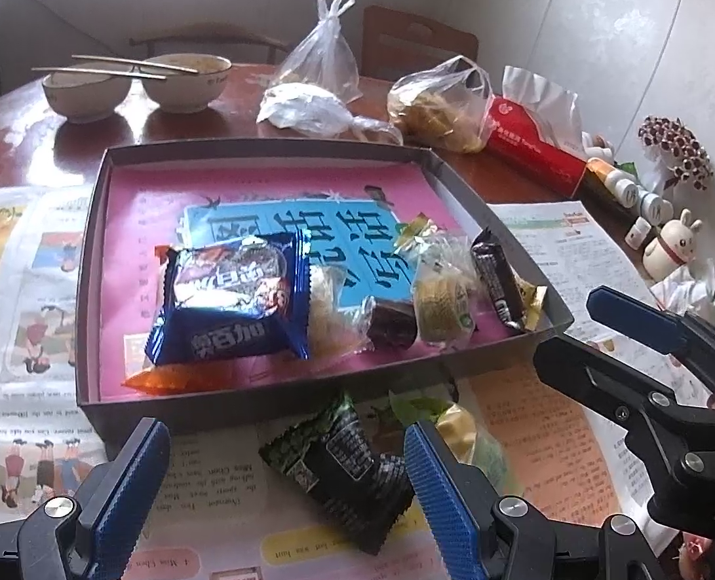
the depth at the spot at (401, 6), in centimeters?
119.0 cm
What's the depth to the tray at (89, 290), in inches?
7.2 in
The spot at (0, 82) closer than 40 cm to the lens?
no
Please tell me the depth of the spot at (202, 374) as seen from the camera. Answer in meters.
0.168 m
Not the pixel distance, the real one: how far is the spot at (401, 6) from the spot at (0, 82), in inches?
53.9 in
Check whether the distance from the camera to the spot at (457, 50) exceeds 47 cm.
yes
